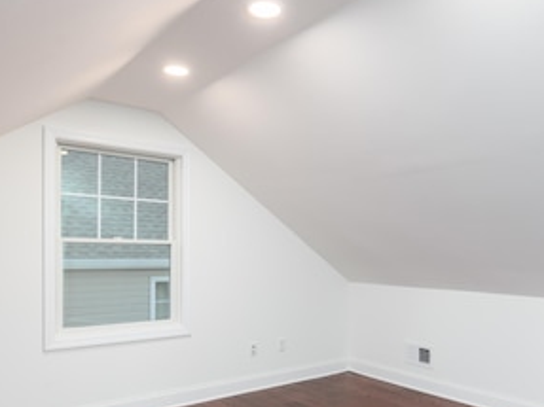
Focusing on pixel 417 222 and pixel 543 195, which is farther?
pixel 417 222

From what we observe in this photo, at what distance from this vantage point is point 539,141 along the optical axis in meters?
2.33

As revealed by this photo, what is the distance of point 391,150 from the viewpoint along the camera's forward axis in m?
2.94

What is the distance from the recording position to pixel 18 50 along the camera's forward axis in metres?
1.76

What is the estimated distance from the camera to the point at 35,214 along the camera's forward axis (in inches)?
137

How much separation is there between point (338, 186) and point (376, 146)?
694 millimetres

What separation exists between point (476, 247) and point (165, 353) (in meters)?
2.51

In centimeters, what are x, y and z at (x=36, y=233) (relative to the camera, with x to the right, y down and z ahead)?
(-159, 23, 347)

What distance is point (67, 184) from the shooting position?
12.7 ft

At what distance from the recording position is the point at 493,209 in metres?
2.92

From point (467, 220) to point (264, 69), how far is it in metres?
1.57

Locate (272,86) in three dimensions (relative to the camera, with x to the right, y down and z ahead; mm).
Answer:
(12, -675, 3035)

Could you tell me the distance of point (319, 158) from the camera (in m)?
3.44

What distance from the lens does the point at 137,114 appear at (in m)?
3.98

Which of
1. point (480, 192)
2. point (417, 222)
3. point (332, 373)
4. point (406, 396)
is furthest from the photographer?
point (332, 373)

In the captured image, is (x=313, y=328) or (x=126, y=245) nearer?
(x=126, y=245)

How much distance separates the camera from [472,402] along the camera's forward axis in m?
3.89

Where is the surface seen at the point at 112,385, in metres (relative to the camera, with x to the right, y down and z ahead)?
(-1.18, 1.38, 3.66)

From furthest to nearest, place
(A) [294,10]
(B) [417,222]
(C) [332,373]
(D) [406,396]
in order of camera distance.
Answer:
(C) [332,373] → (D) [406,396] → (B) [417,222] → (A) [294,10]

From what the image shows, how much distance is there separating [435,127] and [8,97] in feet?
6.65

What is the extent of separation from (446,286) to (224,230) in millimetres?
1991

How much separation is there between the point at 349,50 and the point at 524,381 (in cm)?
287

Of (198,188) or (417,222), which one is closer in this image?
(417,222)
